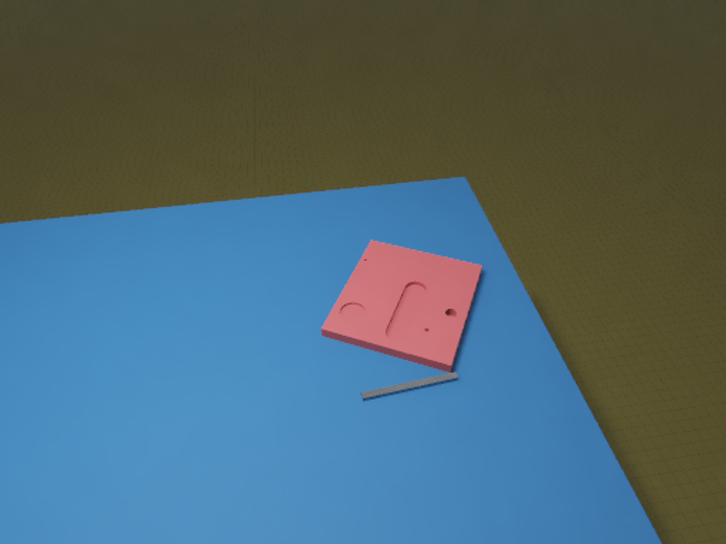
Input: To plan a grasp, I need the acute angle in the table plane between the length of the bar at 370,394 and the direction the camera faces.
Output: 77 deg.
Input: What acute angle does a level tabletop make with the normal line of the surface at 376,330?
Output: 90 deg.
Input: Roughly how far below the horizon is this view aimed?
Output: 43 deg.
